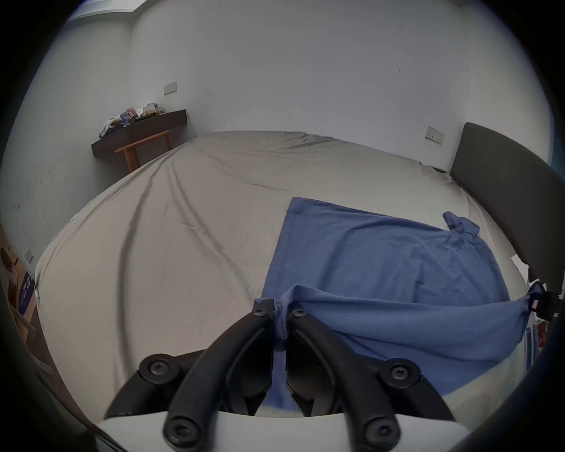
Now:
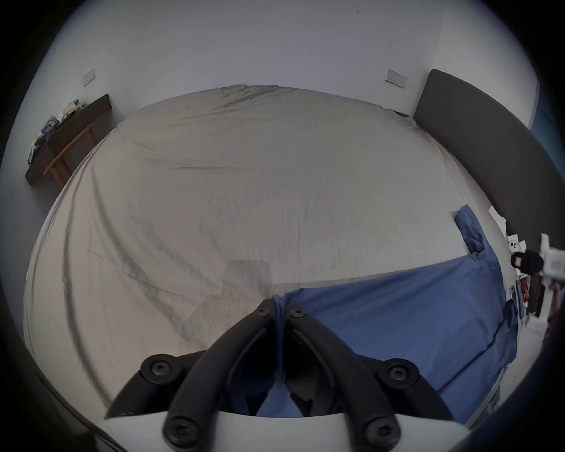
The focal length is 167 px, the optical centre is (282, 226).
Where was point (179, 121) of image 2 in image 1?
[250, 152]
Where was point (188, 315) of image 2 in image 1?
[242, 267]
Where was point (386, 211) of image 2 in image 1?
[401, 238]
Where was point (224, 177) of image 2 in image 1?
[285, 197]
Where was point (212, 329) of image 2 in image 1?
[257, 278]
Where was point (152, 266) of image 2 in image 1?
[223, 234]
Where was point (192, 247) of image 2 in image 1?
[256, 230]
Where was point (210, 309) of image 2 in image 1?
[260, 266]
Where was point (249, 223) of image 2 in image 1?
[299, 226]
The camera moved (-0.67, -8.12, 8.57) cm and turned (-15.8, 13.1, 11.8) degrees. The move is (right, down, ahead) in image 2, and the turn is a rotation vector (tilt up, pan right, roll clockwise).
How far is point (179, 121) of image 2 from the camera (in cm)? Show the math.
Match in image 1: (250, 152)
Lens distortion: too large to triangulate
Depth by eye ~ 42.0 cm
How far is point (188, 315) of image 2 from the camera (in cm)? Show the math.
Match in image 1: (242, 267)
Lens distortion: too large to triangulate
Depth by eye ~ 14.2 cm
